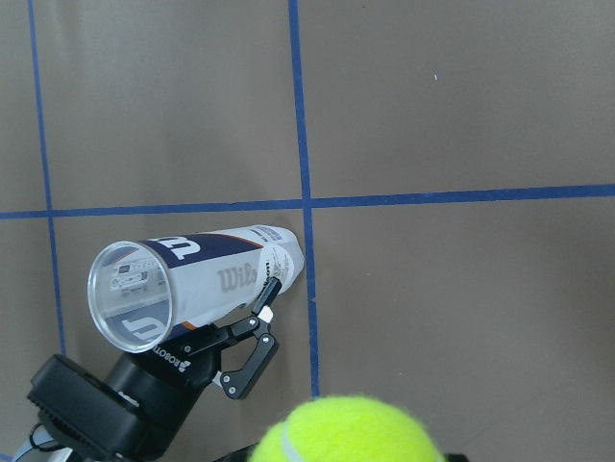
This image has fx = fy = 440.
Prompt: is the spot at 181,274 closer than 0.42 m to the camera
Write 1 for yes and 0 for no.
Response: 1

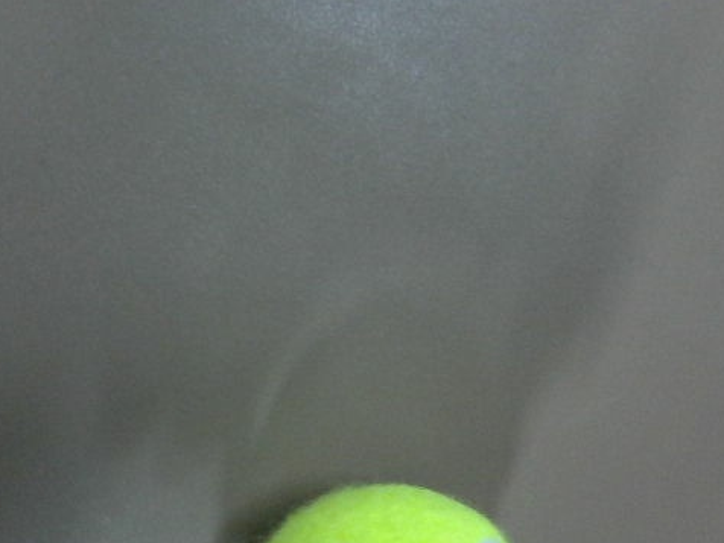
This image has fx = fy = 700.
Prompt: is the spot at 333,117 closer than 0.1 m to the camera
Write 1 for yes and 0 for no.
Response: 0

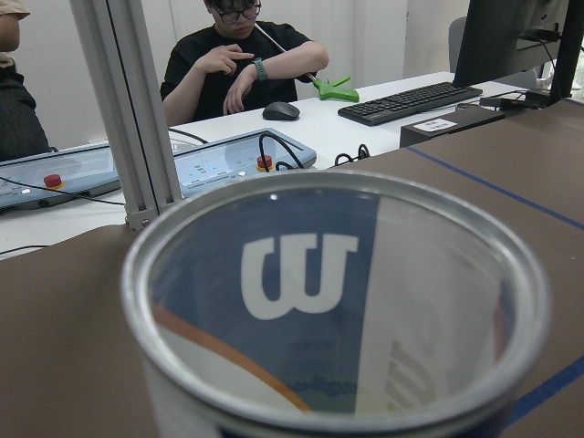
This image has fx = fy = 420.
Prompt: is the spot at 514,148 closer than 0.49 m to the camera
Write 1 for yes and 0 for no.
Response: 0

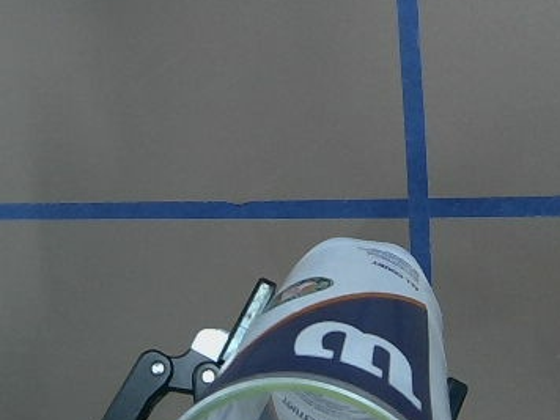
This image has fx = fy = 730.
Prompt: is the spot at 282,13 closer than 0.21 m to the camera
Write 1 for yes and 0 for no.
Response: 0

